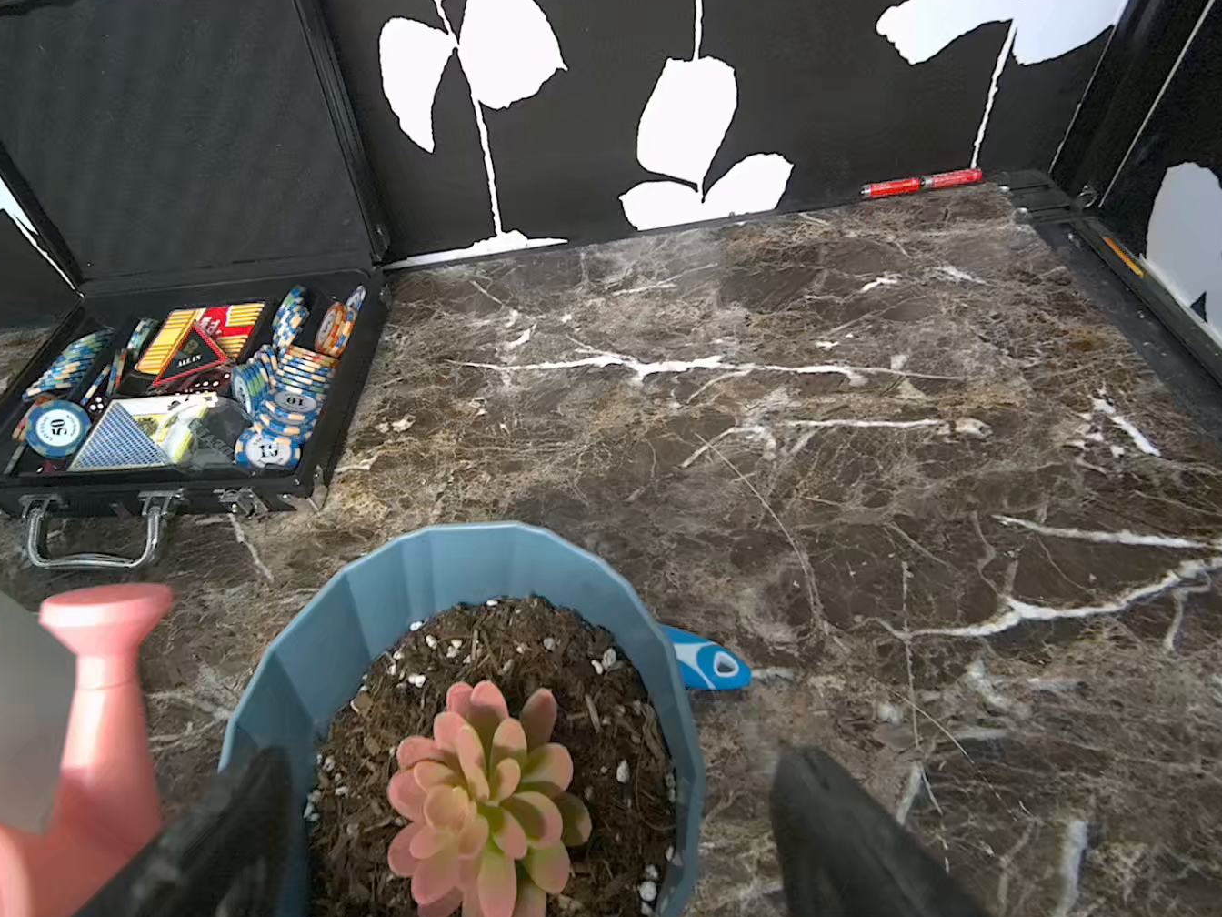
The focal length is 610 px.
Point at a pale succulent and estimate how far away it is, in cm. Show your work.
Location: (479, 782)
Edges: (403, 815), (589, 815)
Apparent size = 589 - 403 = 186 px
Actual size ~ 5.5 cm
Depth = focal length * actual size / apparent size = 610 * 5.5 / 186 = 18.0 cm
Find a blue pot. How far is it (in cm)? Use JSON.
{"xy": [431, 570], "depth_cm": 22.2}
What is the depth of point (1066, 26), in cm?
41.8
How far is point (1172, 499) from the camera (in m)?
0.296
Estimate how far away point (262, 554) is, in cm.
37.6
